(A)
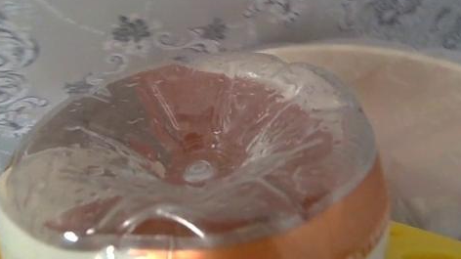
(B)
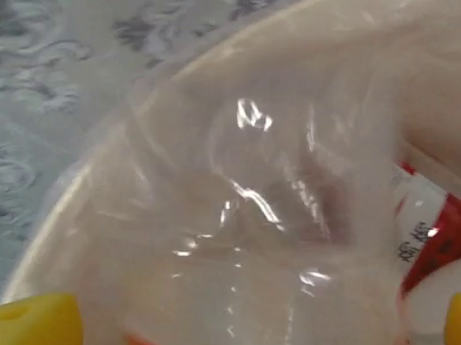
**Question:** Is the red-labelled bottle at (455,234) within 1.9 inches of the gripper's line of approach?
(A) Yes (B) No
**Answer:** B

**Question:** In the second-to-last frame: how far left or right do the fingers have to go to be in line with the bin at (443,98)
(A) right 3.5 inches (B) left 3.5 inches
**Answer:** A

